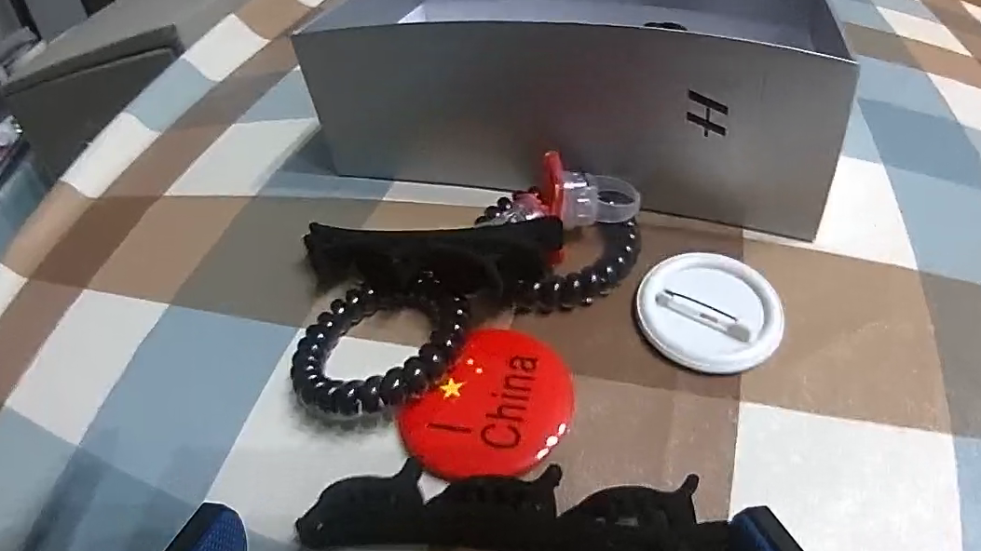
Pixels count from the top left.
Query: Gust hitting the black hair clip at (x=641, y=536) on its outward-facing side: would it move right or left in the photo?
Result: left
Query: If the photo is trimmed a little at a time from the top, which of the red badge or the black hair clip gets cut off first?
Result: the red badge
